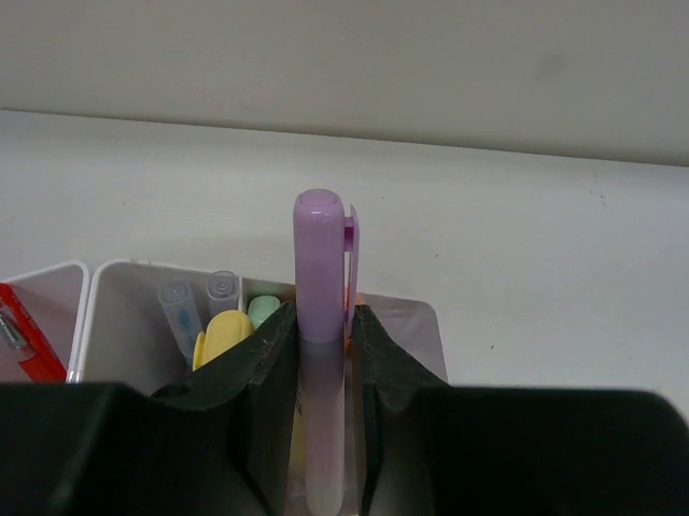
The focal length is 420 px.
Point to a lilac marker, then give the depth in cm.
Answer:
[319,269], 11.8 cm

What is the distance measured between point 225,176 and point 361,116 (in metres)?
0.12

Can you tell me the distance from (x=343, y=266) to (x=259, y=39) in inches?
8.77

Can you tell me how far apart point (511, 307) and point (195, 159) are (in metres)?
0.27

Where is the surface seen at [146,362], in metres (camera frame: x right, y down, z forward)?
(-0.080, 0.041, 0.174)

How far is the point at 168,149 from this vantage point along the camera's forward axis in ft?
1.10

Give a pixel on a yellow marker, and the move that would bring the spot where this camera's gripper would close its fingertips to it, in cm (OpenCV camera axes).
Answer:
(221, 337), offset (-2.9, 0.4, -2.7)

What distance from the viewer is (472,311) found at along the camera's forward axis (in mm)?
300

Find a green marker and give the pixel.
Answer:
(264, 310)

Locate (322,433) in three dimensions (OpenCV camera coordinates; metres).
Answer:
(-0.006, 0.059, 0.146)

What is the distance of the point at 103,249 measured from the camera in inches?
11.53

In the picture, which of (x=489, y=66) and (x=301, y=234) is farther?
(x=489, y=66)

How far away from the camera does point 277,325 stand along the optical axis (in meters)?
0.12

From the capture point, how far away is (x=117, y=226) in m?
0.30

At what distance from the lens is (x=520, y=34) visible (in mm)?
273

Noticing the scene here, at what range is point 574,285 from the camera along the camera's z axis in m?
0.32

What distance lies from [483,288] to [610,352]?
9.9 cm

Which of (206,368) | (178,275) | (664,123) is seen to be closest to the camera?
(206,368)

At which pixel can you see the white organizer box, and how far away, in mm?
[108, 284], 149 mm

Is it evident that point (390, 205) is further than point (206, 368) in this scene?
Yes

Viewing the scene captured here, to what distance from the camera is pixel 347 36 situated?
0.28 metres
